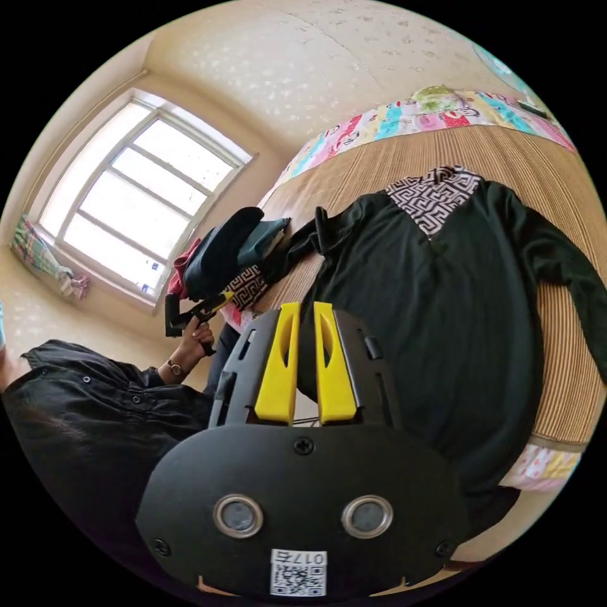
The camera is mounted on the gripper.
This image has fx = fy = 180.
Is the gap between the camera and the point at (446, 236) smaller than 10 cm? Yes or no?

No.

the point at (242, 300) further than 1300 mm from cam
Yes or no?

No.

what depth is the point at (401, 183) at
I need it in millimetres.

About 342 mm.

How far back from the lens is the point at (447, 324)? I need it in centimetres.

About 18.9 cm.

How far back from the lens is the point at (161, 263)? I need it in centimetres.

About 136.0 cm.

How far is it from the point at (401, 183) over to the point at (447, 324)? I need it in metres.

About 0.384 m.

